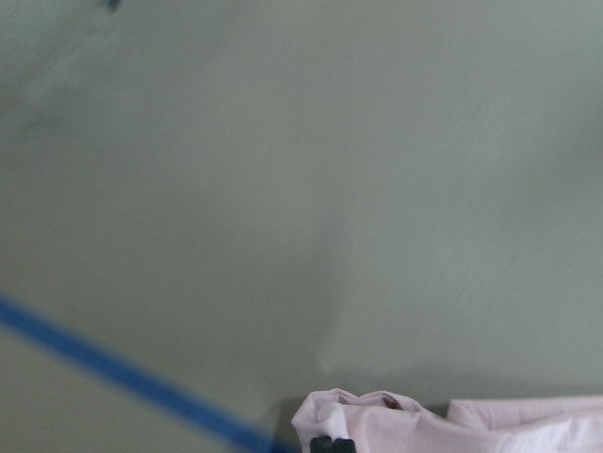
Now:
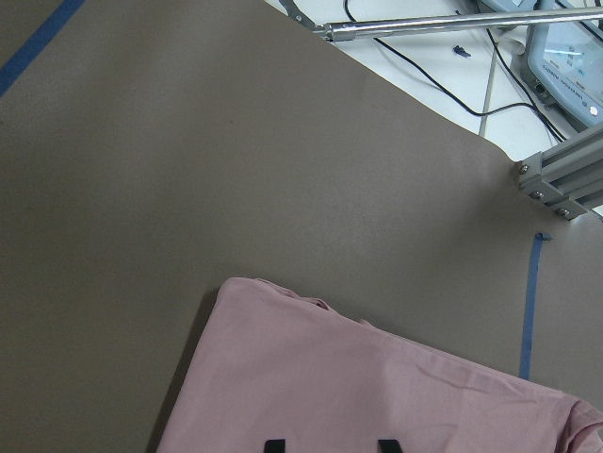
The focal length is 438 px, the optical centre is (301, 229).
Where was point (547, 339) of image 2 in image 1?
out of view
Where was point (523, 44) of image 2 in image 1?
out of view
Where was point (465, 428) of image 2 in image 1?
out of view
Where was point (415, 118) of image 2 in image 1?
out of view
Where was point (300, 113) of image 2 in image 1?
out of view
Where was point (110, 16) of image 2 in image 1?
out of view
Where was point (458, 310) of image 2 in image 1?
out of view
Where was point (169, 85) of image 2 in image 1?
out of view
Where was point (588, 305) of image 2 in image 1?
out of view
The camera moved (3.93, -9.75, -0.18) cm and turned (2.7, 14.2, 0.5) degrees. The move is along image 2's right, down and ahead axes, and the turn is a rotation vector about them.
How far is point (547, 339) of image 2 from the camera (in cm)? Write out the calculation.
Match in image 1: out of view, so can't triangulate
Estimated depth: about 35.2 cm
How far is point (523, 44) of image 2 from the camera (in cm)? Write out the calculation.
Match in image 1: out of view, so can't triangulate
Estimated depth: about 66.8 cm
